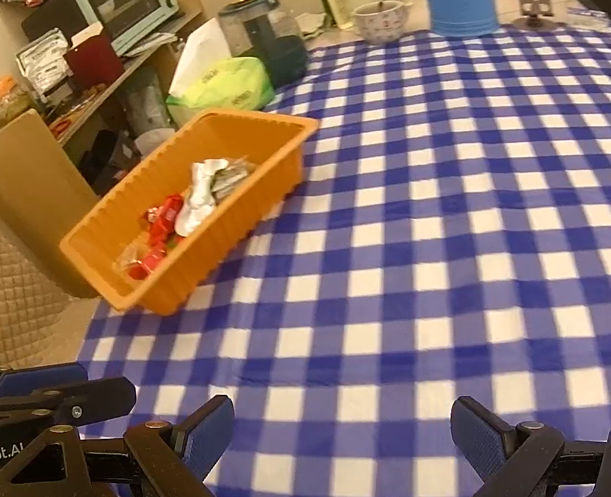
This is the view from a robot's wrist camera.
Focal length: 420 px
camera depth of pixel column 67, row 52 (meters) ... 0.94
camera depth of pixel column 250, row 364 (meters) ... 0.34
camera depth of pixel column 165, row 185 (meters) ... 0.54
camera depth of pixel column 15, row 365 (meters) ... 0.89
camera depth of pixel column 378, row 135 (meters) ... 0.51
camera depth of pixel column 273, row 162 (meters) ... 0.41
